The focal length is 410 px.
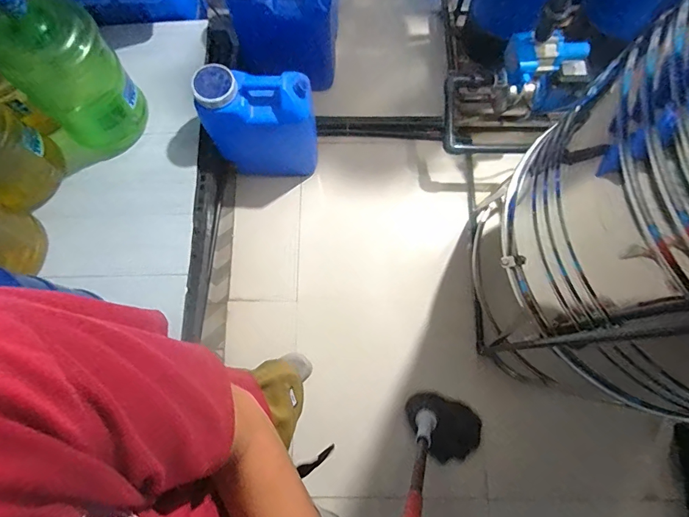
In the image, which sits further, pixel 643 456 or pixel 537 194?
pixel 643 456

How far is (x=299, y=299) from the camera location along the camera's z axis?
57.84 inches

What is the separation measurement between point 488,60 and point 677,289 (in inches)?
41.11

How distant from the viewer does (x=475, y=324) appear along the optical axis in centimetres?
139.7

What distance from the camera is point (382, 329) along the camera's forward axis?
147.1 cm

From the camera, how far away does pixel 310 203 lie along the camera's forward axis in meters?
1.543

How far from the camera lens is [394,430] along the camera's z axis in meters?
1.345

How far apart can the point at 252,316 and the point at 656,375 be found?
3.754 ft

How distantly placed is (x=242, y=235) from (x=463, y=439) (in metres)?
1.014

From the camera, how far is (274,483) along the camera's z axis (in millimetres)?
343

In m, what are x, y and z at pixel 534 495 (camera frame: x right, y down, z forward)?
(0.666, 0.830, 1.436)

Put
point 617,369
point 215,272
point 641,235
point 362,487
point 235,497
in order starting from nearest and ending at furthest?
point 235,497 → point 641,235 → point 617,369 → point 362,487 → point 215,272

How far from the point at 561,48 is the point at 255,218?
3.666 feet

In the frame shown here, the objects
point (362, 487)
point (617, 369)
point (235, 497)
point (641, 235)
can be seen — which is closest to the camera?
point (235, 497)

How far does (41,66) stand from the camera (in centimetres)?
100.3

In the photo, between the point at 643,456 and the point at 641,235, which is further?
the point at 643,456

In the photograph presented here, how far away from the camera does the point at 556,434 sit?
4.890 feet

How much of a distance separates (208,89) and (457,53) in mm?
960

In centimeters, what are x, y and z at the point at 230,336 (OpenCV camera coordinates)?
(-39.2, 26.7, 140.6)

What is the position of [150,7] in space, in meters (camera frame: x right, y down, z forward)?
(-0.650, -0.845, 1.376)

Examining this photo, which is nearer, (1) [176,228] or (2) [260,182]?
(1) [176,228]

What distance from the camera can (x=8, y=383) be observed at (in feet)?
0.487

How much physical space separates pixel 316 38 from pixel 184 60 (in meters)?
0.462
